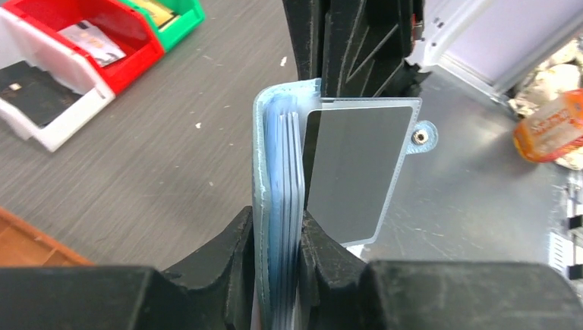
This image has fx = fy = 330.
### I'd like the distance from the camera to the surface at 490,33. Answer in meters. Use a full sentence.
From the viewpoint of this photo, the surface at 490,33 is 0.748 meters away.

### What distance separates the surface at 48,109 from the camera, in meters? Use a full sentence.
The range from the camera to the surface at 48,109 is 0.462 meters.

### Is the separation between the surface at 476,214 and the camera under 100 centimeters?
Yes

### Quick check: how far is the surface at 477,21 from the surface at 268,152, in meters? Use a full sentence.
The actual distance between the surface at 477,21 and the surface at 268,152 is close to 0.813 meters.

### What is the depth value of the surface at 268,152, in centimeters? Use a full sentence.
The surface at 268,152 appears at a camera distance of 11.3 centimeters.

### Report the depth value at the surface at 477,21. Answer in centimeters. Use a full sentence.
The surface at 477,21 is at a depth of 73.8 centimeters.

